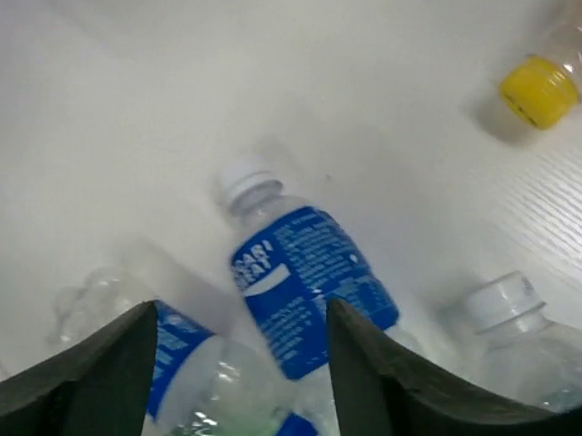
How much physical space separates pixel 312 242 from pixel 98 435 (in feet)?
0.466

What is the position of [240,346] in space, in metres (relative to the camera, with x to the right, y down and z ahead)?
(-0.027, 0.067, 0.256)

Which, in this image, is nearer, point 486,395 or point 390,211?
point 486,395

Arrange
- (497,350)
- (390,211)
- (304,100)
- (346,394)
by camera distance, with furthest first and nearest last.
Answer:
(304,100)
(390,211)
(497,350)
(346,394)

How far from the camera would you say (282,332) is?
0.715 ft

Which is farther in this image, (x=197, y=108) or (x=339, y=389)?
(x=197, y=108)

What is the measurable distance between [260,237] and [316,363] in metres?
0.061

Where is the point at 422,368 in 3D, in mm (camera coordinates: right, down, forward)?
(24, 28, 92)

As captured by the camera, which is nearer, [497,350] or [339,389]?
[339,389]

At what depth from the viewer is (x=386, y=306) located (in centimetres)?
21.9

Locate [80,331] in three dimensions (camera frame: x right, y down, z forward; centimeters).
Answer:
(-11.4, 6.2, 25.9)

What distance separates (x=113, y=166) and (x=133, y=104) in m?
0.043

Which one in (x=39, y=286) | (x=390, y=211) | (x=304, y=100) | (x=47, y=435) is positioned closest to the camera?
(x=47, y=435)

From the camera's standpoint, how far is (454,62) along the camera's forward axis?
277 mm

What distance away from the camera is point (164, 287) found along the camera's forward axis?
30.3 cm

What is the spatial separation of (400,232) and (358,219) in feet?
0.078

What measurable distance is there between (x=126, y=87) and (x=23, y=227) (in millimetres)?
124

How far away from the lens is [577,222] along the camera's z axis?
9.82 inches

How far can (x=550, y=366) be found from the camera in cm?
19.9

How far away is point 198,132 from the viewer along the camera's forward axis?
0.313 meters

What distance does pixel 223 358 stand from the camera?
0.243 m

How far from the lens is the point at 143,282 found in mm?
307
